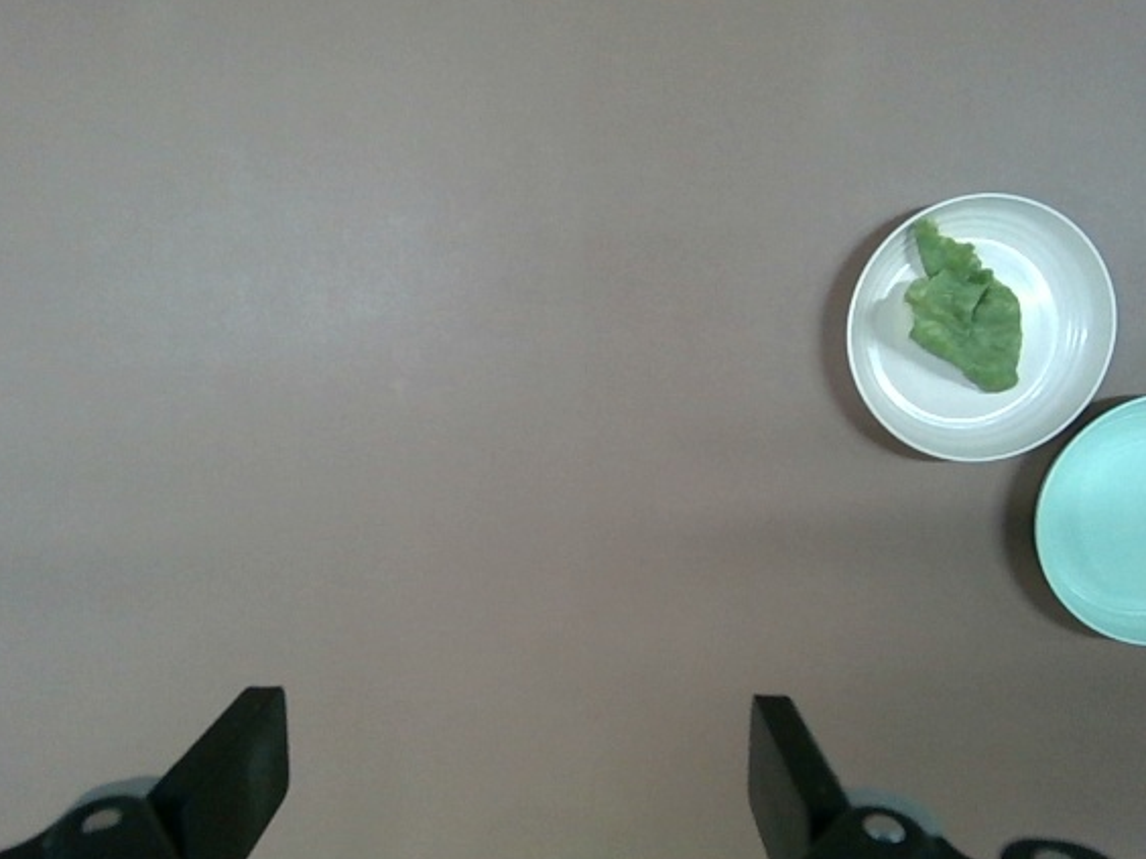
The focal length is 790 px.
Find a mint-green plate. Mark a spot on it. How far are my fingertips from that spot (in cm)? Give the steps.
Where the fingertips would meet: at (519, 732), depth ≈ 16.4 cm
Mint-green plate: at (1124, 506), depth ≈ 61.0 cm
Ahead = object depth - fingertip depth = 61.0 - 16.4 = 44.6 cm
Right of the fingertips ≈ 44.5 cm
Down from the fingertips ≈ -0.6 cm
Total distance = √(ahead² + right² + down²) = √(44.6² + 44.5² + (-0.6)²) = 63.0 cm
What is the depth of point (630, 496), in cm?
62.8
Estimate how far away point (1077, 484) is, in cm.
60.8
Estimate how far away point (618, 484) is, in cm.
62.7
